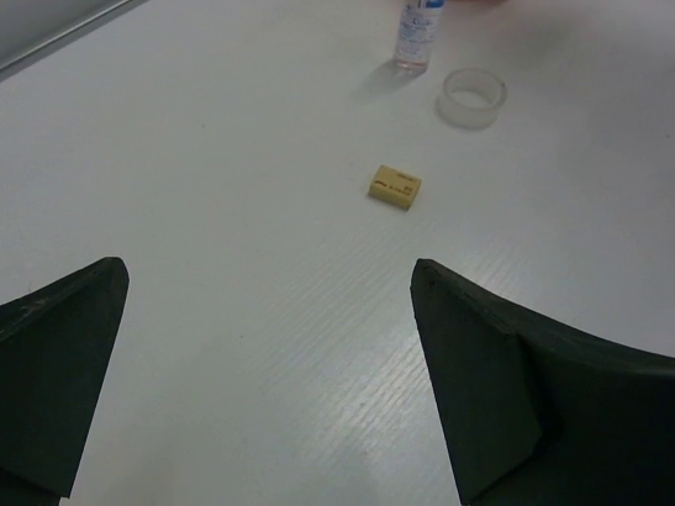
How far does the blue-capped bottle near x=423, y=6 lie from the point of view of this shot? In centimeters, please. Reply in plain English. From the viewpoint of this photo, the blue-capped bottle near x=423, y=6 is 36.9 cm away.
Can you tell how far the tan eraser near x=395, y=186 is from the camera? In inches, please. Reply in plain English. The distance between the lens and the tan eraser near x=395, y=186 is 13.6 in.
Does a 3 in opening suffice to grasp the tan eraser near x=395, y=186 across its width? yes
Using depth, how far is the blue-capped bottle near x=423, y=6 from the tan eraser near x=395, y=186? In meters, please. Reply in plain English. The distance of the blue-capped bottle near x=423, y=6 from the tan eraser near x=395, y=186 is about 0.145 m.
